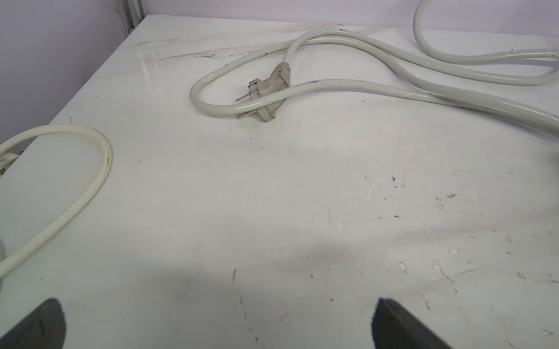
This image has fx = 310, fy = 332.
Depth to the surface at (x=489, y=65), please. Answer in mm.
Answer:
The depth is 335 mm.
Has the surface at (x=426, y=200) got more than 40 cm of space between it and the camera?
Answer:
No
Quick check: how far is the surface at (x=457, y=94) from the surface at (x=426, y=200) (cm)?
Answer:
~10.4 cm
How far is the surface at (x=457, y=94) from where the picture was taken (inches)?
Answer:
I'd say 11.0 in.
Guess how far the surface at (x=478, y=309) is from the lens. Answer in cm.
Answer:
The surface at (x=478, y=309) sits about 19.0 cm away.
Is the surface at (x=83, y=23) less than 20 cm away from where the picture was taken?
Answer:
No
